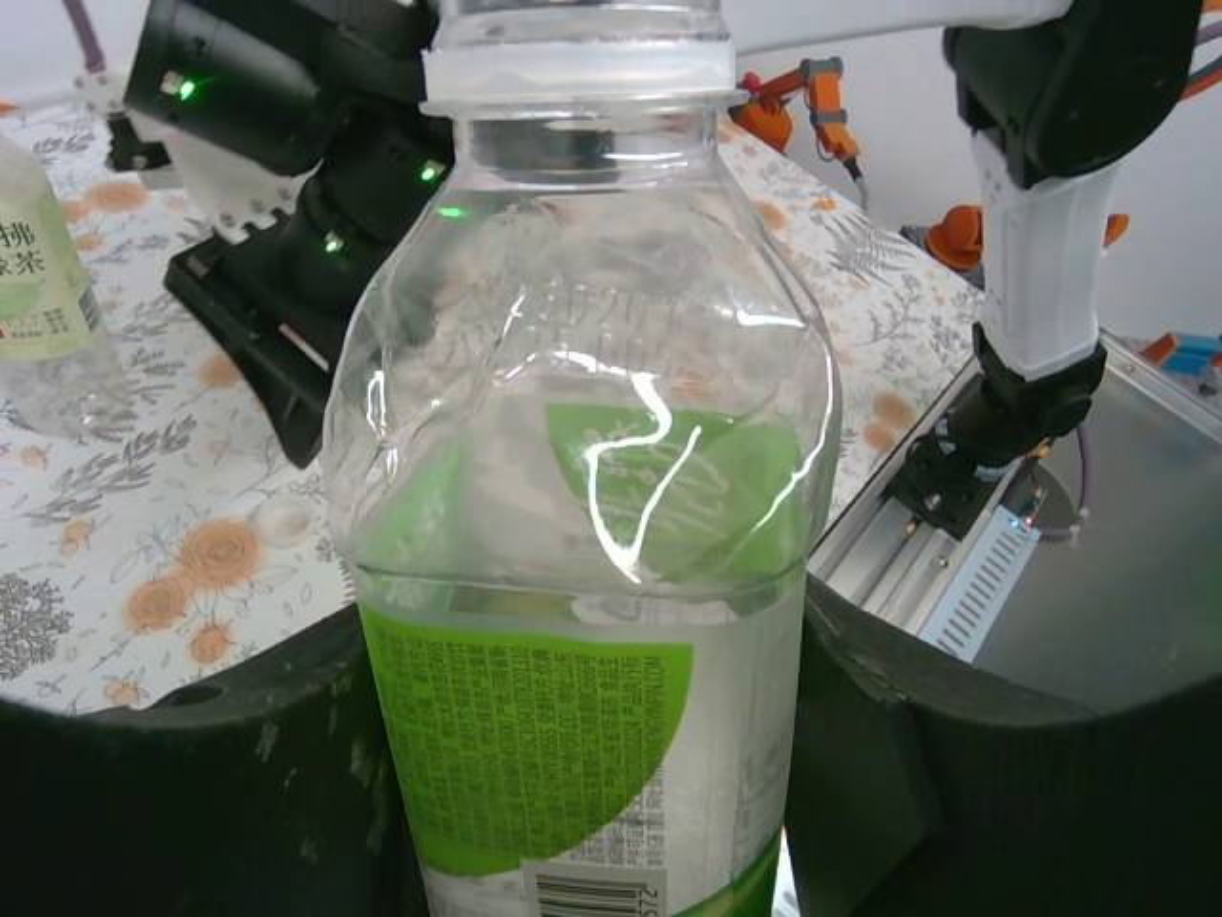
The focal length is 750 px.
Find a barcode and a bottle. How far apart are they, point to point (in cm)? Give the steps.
Barcode: pixel (566, 889), depth ≈ 8.5 cm
Bottle: pixel (583, 428), depth ≈ 7.3 cm
Difference across the image ≈ 5.2 cm
Depth difference = 8.5 - 7.3 = 1.2 cm
Total distance = √(difference across the image² + depth difference²) = √(5.2² + 1.2²) = 5.3 cm
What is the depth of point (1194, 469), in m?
0.71
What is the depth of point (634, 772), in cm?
7.9
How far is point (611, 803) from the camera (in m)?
0.08
